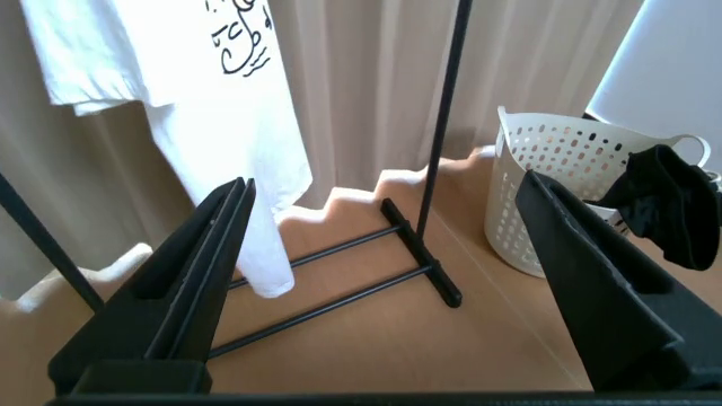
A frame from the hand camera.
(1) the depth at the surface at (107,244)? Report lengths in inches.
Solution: 38.3 in from the camera.
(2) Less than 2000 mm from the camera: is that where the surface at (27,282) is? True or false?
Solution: true
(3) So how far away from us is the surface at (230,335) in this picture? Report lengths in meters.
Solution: 0.910 m or so.
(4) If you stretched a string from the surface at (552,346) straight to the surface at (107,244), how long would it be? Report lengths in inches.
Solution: 45.9 in
